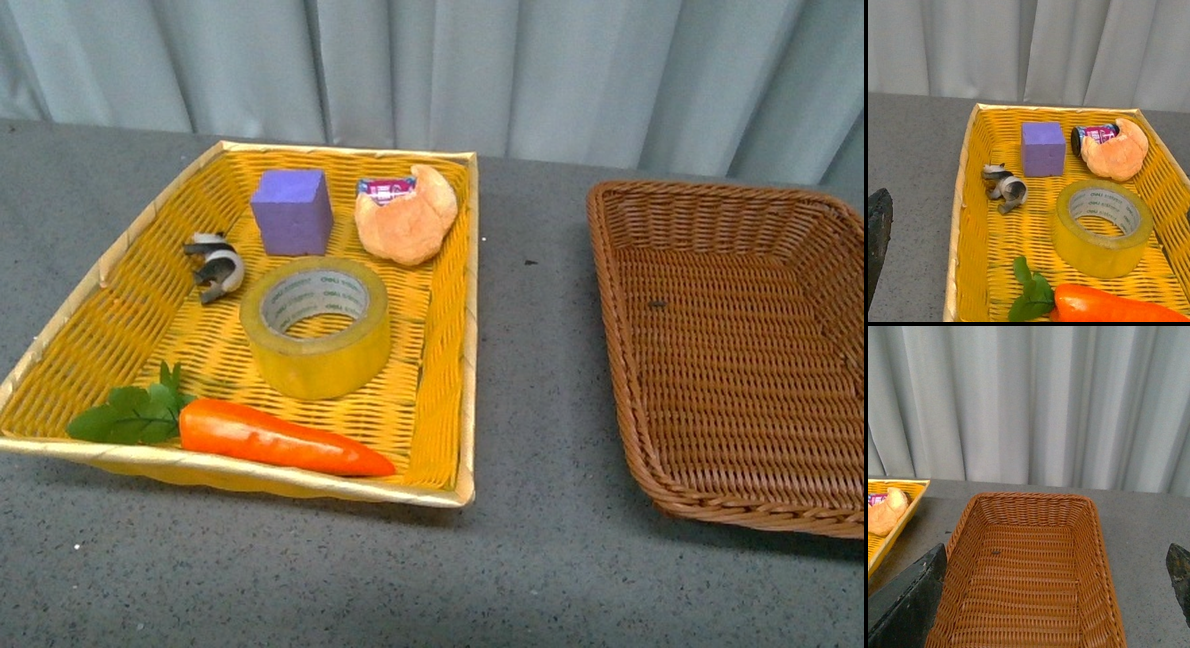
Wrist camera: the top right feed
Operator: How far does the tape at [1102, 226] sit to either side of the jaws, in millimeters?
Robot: 116 mm to the right, approximately.
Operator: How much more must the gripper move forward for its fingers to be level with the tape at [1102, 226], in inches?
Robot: Still 10.2 in.
